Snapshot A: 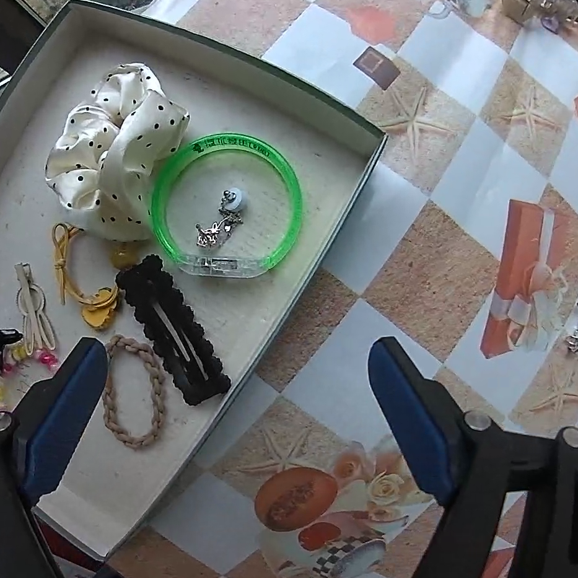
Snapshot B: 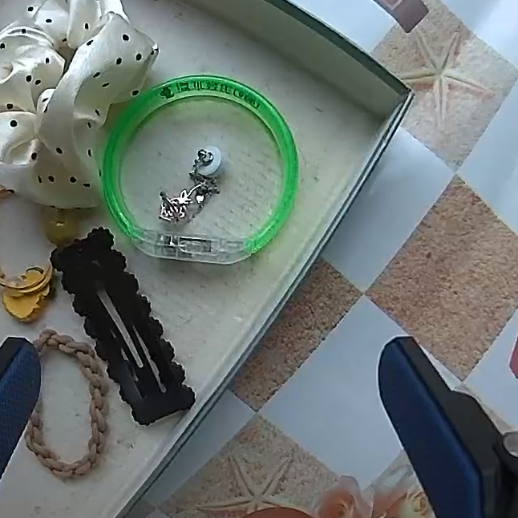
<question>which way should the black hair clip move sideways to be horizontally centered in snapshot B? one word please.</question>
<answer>right</answer>
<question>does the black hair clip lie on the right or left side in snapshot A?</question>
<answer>left</answer>
